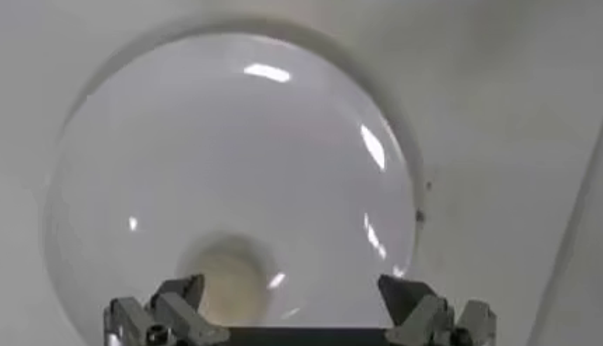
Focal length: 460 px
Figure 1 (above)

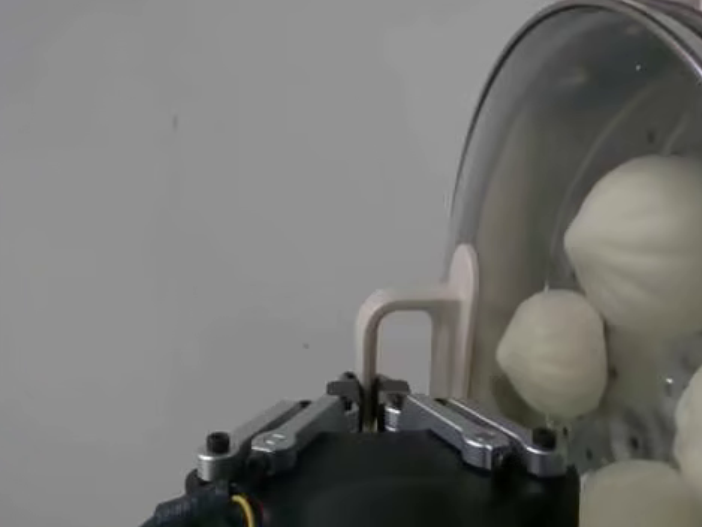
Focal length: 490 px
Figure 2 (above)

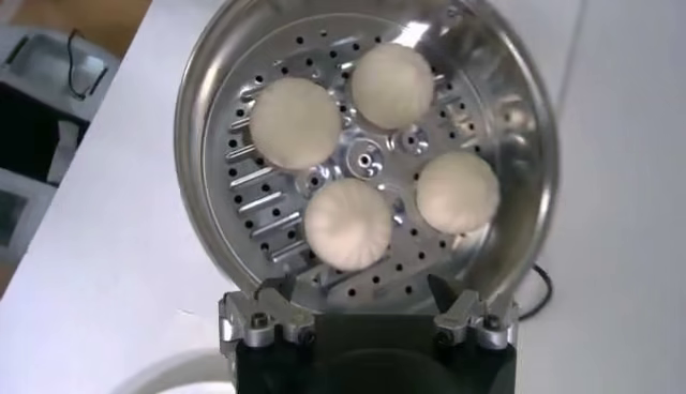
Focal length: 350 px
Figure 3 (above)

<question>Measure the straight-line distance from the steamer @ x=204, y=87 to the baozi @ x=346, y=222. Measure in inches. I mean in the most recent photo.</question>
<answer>5.6 in</answer>
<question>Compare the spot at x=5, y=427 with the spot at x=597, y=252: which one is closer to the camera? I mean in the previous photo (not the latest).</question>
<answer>The spot at x=597, y=252</answer>
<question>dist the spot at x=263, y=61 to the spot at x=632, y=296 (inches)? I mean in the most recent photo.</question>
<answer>24.9 in</answer>
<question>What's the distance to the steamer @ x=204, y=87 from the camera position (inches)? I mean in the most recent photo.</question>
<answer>9.9 in</answer>
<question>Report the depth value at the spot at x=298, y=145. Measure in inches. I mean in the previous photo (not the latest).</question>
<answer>19.6 in</answer>
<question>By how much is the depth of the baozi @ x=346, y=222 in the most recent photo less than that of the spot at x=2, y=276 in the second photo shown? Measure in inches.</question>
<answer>8.5 in</answer>
